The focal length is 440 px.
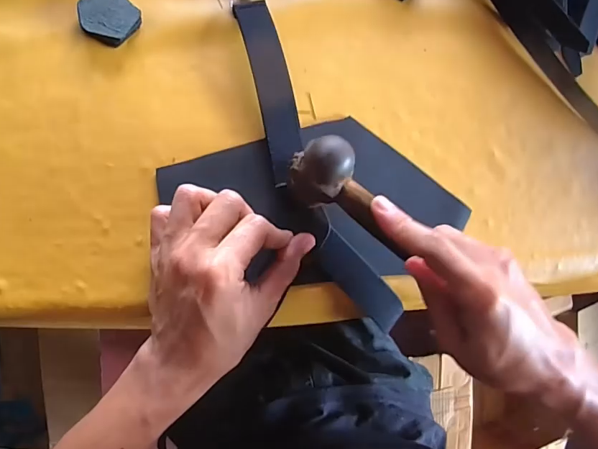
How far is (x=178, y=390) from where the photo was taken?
0.830ft

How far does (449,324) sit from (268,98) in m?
0.19

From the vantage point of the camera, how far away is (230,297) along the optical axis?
0.24 m

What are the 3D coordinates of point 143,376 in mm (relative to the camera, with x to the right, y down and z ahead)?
(-97, 97, 258)

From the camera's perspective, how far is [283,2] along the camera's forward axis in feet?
1.02

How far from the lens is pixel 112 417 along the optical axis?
0.826ft

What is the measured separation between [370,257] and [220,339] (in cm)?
12.2

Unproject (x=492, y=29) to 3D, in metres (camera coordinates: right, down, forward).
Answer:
(0.178, -0.172, 0.342)

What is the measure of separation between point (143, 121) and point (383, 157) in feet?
0.57

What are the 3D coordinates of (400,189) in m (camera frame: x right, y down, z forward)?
(0.075, -0.025, 0.319)

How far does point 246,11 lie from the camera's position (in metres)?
0.30

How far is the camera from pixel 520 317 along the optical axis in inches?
8.65

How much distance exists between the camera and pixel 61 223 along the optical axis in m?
0.28

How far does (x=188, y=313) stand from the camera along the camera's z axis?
0.800 ft

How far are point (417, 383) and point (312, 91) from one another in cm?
35.1

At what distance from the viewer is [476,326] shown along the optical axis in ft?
0.73
